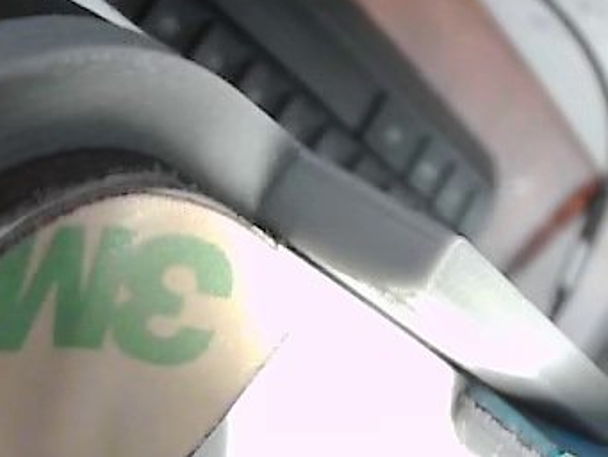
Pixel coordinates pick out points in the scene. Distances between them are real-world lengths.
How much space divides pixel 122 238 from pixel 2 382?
0.053ft

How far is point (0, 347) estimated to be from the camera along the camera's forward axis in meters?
0.10

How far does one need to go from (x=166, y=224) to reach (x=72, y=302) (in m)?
0.01

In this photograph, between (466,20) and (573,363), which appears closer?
(573,363)

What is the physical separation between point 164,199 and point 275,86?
50.9 centimetres

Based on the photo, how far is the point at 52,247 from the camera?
0.326ft

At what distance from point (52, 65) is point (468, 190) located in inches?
27.74

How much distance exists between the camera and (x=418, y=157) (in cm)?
73.4

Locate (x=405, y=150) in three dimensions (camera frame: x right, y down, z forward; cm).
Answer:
(5.9, -4.6, 72.2)

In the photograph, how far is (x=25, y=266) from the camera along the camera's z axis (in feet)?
0.32

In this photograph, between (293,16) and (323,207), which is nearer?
(323,207)

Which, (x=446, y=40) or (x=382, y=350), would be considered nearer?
(x=382, y=350)

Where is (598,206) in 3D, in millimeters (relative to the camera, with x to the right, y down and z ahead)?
(235, -19, 968)

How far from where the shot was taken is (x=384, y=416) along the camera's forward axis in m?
0.15

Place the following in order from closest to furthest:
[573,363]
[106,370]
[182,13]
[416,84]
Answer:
[106,370], [573,363], [182,13], [416,84]

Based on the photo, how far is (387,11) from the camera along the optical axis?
66.1cm

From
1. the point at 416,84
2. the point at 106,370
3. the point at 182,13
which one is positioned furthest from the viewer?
the point at 416,84

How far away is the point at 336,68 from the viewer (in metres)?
0.64

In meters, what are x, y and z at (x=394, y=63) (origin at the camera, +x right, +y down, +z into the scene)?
(0.050, -0.092, 0.683)

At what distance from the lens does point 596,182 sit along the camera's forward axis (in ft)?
3.10

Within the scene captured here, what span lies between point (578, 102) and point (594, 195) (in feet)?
2.49

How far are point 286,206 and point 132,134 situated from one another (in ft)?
0.07

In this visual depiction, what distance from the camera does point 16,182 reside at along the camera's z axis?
0.331 ft
